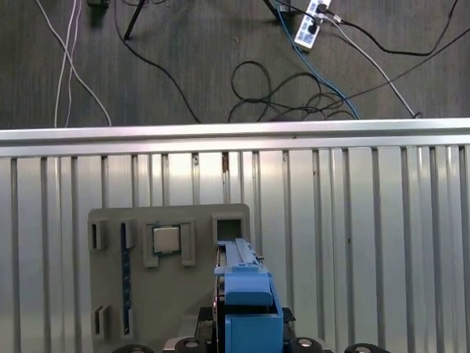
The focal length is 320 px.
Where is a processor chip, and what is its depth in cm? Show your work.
Position in the image: (166, 239)
Edges: (166, 226), (166, 253)
Span in the image = 253 − 226 = 27 px
Real span ≈ 3.4 cm
Depth = focal length × real span ÷ span in the image = 320 × 3.4 ÷ 27 = 40.3 cm
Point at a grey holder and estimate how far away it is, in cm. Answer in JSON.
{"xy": [175, 293], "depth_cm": 41.2}
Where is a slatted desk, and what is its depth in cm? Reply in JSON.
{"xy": [369, 243], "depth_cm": 42.6}
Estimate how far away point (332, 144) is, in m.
0.429
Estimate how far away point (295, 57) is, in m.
1.281
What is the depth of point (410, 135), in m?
0.429
